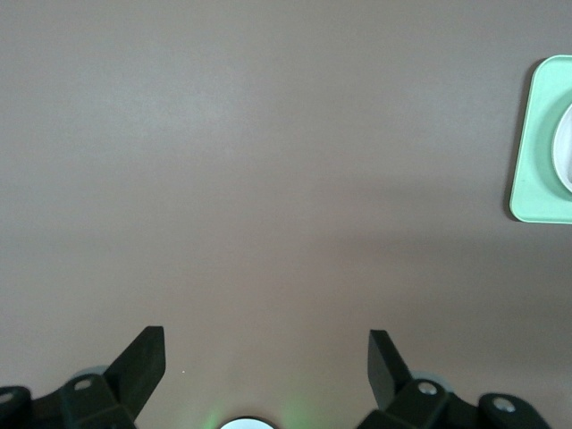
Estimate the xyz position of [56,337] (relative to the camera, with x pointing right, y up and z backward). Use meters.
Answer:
(-0.442, -0.227, -0.654)

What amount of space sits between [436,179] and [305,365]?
417 millimetres

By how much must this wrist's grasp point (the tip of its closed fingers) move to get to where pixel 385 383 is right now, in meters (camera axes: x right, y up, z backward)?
(0.045, 0.003, 0.041)

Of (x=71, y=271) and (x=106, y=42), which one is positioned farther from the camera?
(x=71, y=271)

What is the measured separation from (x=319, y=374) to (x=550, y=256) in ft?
1.536

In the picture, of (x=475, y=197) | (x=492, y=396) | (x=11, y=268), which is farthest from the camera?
(x=11, y=268)

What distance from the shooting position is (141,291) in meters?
0.633

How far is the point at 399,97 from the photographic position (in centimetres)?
56.0

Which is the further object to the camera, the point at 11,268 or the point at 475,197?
the point at 11,268

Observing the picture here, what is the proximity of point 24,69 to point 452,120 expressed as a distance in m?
0.704

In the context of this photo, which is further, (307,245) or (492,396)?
(307,245)

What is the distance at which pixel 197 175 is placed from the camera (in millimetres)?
589

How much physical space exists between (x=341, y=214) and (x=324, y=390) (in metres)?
0.345

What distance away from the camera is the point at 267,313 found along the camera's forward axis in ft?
2.090

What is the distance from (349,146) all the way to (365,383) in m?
0.449

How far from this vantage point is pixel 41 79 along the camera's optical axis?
1.844 feet

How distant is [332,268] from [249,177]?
21.7 cm

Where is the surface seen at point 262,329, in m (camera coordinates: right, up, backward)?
(-0.049, -0.206, -0.643)

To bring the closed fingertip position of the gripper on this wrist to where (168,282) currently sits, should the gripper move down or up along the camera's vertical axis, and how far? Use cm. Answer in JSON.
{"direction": "down", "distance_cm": 5.5}

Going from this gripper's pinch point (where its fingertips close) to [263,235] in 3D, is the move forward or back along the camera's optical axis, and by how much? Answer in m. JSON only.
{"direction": "forward", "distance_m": 0.444}

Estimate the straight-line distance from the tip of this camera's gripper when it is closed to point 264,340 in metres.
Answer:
0.512

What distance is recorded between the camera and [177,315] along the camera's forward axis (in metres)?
0.641

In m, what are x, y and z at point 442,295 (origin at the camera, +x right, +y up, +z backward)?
(0.279, -0.140, -0.625)

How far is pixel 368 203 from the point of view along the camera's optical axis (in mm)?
595

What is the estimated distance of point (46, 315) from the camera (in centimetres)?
64.5

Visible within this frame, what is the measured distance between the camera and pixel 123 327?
0.647 metres

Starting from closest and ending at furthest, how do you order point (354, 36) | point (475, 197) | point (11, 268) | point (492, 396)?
point (492, 396), point (354, 36), point (475, 197), point (11, 268)
